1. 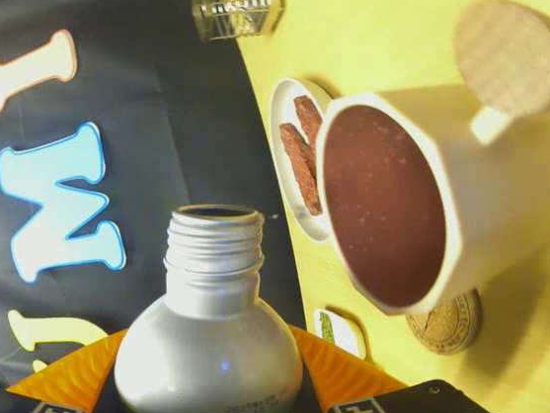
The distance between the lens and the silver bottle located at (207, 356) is 84 millimetres.
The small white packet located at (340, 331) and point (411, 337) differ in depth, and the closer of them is point (411, 337).
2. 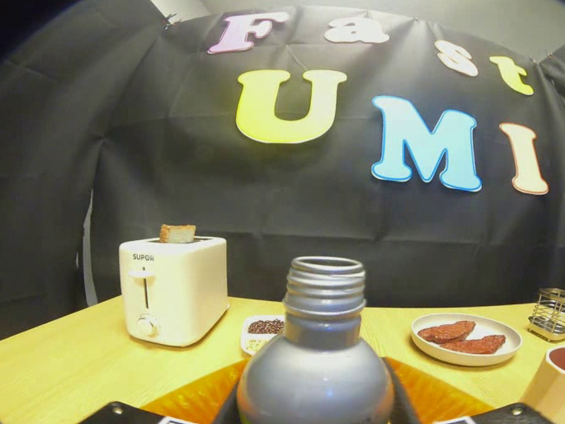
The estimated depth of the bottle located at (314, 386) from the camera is 72 millimetres.
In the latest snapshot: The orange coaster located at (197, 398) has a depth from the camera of 88 millimetres.
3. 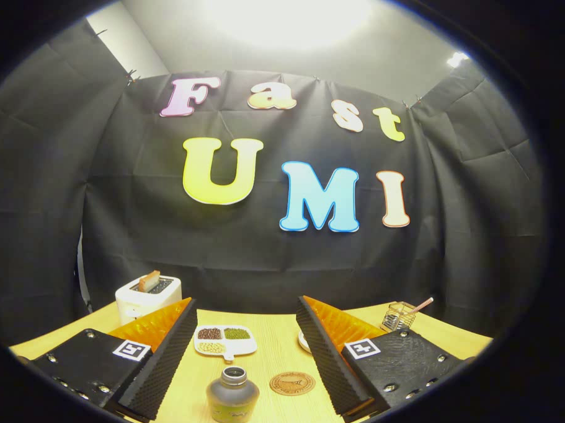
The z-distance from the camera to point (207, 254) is 650 millimetres.
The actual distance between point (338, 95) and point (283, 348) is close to 1289 millimetres.
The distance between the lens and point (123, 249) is 572 millimetres.
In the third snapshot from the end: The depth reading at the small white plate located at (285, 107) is 418 millimetres.
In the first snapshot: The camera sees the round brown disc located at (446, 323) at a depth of 193 millimetres.
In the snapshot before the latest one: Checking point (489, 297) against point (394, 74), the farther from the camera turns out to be point (394, 74).
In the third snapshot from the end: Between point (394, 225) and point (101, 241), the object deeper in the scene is point (101, 241).
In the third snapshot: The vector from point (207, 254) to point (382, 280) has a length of 748 millimetres.
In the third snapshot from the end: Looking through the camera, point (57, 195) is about 572 millimetres away.
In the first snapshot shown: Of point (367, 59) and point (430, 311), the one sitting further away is point (367, 59).
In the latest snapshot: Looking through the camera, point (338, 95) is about 938 millimetres away.
